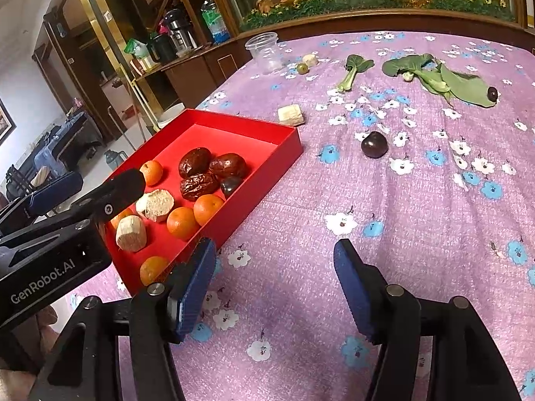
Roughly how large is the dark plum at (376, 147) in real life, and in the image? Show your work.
Actual size: about 2.7 cm
Edge pixels: (365, 136), (384, 155)
Size in the image = sqrt((384 - 365)^2 + (155 - 136)^2) = 27 px
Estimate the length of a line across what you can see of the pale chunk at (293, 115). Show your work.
Actual size: about 3.3 cm
Edge pixels: (278, 119), (303, 113)
Size in the image = sqrt((303 - 278)^2 + (119 - 113)^2) = 26 px
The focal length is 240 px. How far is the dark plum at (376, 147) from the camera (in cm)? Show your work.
Distance from the camera = focal length * actual size / size in the image = 240 * 2.7 / 27 = 24.0 cm
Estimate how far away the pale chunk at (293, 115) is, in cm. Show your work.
Distance from the camera = focal length * actual size / size in the image = 240 * 3.3 / 26 = 30.5 cm
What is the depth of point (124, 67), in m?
1.671
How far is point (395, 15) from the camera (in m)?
0.890
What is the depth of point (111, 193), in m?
0.102
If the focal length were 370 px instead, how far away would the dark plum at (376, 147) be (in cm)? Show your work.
Distance from the camera = focal length * actual size / size in the image = 370 * 2.7 / 27 = 37.0 cm
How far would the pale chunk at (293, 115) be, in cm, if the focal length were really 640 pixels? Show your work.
Distance from the camera = focal length * actual size / size in the image = 640 * 3.3 / 26 = 81.2 cm
